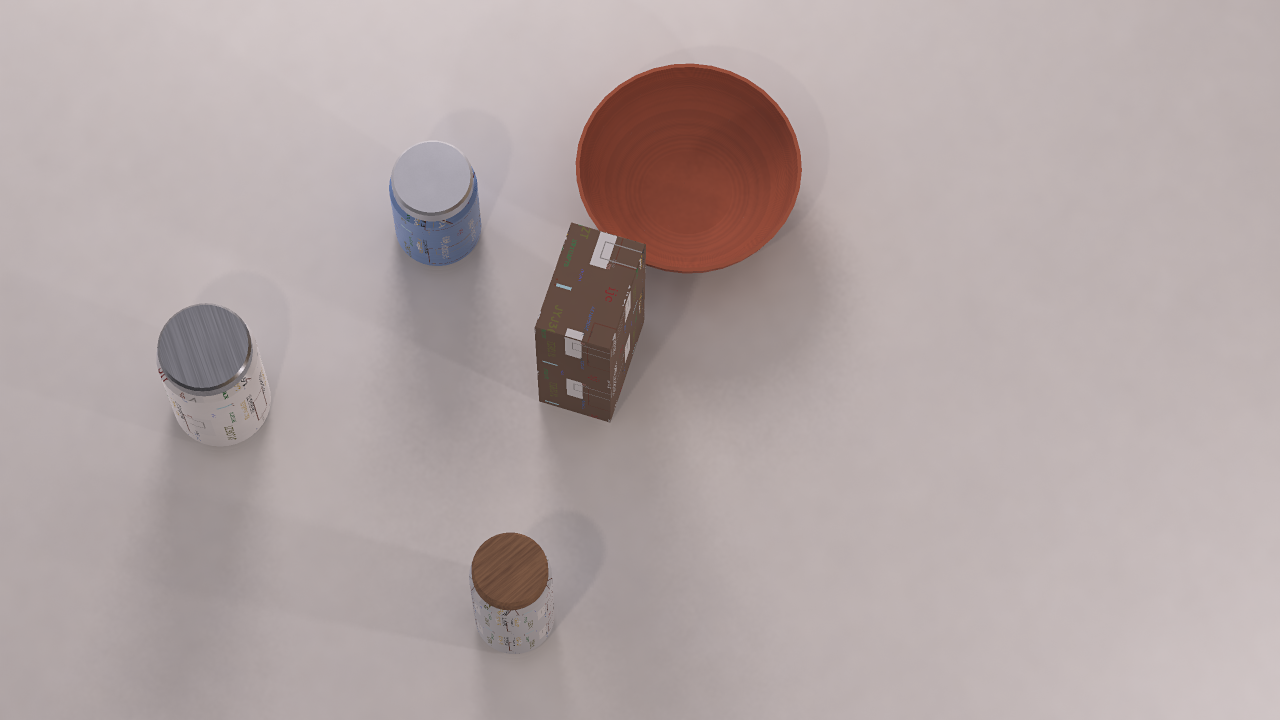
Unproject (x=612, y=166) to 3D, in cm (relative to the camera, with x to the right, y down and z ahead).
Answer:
(-2.2, -15.3, 263.2)

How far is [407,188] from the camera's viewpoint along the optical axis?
252.9 centimetres

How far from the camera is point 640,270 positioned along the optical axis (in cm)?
246.6

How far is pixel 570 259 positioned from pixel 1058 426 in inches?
16.39

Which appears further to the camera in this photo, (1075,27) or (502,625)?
(1075,27)

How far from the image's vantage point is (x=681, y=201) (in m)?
2.635

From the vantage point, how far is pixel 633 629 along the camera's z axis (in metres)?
2.519

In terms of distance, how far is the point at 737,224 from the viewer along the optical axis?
2.626m

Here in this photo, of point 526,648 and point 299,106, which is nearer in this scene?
point 526,648

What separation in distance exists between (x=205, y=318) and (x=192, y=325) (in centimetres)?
1.1

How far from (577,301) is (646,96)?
26.3 cm

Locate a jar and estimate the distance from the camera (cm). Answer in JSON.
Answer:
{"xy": [435, 203], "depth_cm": 252.5}

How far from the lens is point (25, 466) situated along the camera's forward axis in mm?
2560

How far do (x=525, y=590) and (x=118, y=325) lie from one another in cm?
43.1

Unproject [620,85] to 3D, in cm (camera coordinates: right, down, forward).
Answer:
(-1.5, -21.5, 261.2)

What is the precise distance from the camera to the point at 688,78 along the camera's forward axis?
2629 millimetres

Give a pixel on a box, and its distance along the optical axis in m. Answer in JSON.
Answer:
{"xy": [590, 322], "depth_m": 2.429}

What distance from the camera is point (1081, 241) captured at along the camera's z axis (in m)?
2.630
